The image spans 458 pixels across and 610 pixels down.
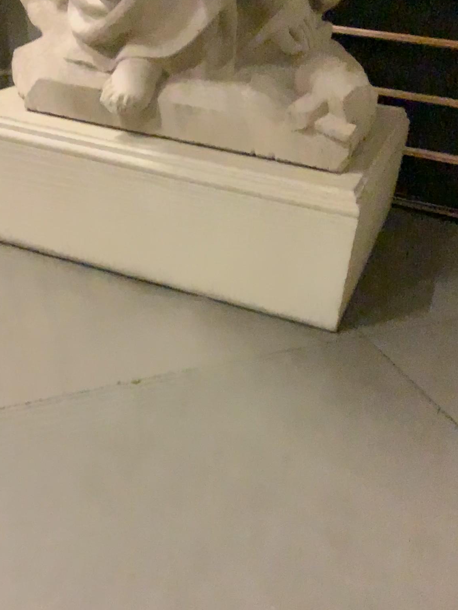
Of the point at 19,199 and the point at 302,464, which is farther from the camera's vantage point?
the point at 19,199

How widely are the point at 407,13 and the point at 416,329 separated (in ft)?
5.41

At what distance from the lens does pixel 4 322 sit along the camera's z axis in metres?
2.06

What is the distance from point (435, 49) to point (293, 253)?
1.55 m

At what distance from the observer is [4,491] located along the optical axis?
1.48m

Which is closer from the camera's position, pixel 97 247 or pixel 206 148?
pixel 206 148

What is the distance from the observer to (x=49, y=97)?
232 centimetres

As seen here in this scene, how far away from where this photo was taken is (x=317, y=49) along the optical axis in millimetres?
2166

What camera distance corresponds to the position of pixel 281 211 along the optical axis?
204 centimetres

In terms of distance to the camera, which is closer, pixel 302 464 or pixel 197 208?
pixel 302 464

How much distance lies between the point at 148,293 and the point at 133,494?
3.08 ft

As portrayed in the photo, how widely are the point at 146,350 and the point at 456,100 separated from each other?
79.1 inches

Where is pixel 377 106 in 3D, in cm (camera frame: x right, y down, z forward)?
(62, -83, 265)

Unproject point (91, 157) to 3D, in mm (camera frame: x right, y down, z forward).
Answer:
(-473, -508, 2186)

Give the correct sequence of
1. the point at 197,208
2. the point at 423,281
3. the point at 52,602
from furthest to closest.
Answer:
the point at 423,281 → the point at 197,208 → the point at 52,602

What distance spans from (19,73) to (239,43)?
0.90 metres

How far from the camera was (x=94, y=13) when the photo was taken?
7.18 ft

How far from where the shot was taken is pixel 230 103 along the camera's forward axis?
2.08 m

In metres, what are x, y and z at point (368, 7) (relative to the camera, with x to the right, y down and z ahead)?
(0.67, -1.43, 3.03)

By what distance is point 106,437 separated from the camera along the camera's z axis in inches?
64.9

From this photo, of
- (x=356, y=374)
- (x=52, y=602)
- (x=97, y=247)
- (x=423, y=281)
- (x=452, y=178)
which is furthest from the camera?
(x=452, y=178)

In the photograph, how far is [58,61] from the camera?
2.34 metres

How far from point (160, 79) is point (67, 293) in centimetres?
81
